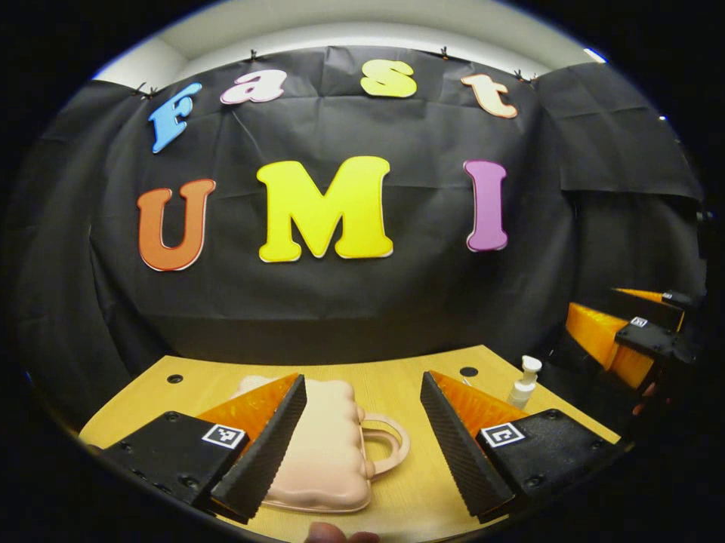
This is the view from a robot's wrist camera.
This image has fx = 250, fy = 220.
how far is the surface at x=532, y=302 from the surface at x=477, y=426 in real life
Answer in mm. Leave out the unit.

770

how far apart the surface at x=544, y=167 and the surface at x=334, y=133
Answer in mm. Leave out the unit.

721

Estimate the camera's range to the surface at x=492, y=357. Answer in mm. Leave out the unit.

568

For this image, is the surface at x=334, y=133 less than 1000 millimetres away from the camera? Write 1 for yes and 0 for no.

1

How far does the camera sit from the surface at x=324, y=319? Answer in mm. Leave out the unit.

576

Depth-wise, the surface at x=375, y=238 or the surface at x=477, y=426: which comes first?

surface at x=477, y=426

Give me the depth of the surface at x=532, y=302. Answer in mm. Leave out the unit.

639

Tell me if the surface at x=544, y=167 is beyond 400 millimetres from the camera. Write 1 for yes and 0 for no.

1

